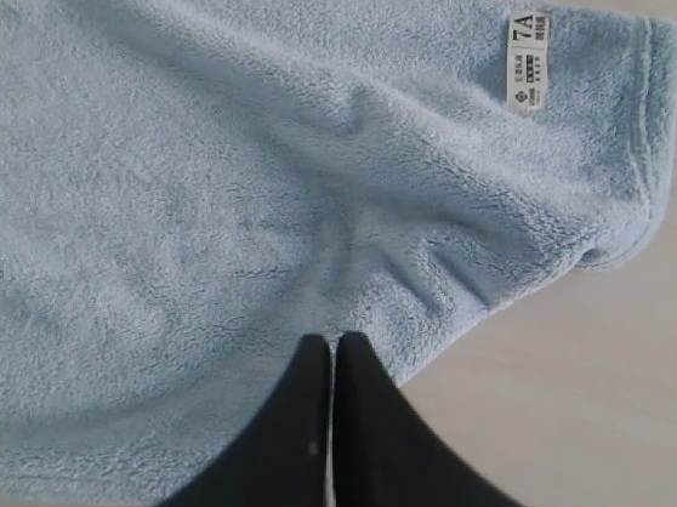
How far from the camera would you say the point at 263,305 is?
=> Roughly 0.300 m from the viewpoint.
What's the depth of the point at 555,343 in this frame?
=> About 0.299 m from the camera.
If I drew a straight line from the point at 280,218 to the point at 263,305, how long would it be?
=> Roughly 0.045 m.
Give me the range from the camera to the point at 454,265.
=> It's about 0.278 m away.
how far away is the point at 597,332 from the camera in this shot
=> Roughly 0.300 m from the viewpoint.
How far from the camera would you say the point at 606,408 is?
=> 0.293 m.
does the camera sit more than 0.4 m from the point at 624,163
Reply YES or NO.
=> NO.
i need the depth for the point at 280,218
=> About 0.309 m.
